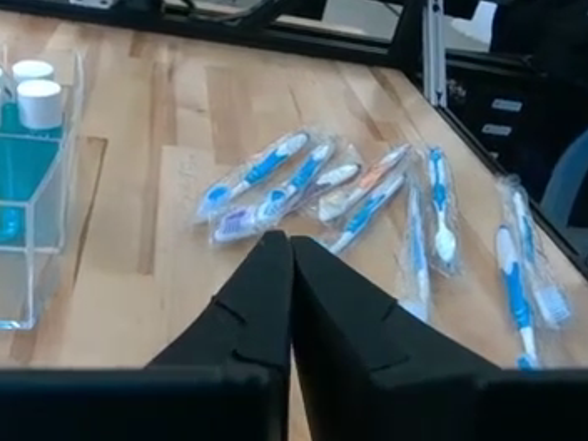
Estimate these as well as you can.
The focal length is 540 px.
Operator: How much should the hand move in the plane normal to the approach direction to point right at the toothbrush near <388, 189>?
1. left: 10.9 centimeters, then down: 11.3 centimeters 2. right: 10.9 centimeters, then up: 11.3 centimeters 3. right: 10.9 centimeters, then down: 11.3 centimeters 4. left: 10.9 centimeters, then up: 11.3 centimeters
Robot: 3.
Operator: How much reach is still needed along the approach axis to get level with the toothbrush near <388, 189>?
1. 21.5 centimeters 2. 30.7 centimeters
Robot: 2.
